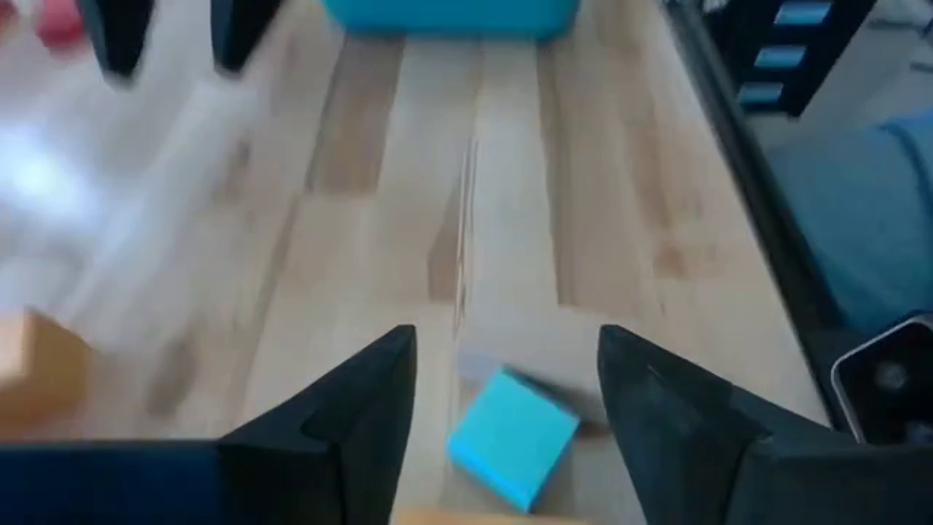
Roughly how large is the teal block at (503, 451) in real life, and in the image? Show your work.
Physical size ≈ 3.2 cm
Edge pixels: (482, 483), (542, 393)
Apparent size = √((542 - 482)² + (483 - 393)²) = 108 px
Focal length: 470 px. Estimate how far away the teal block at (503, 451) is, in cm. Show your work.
Distance from the camera = focal length × physical size / apparent size = 470 × 3.2 / 108 = 13.9 cm
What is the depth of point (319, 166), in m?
0.252
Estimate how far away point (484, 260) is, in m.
0.213
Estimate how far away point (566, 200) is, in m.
0.232
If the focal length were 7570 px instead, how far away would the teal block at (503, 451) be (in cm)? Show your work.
Distance from the camera = focal length × physical size / apparent size = 7570 × 3.2 / 108 = 224.3 cm
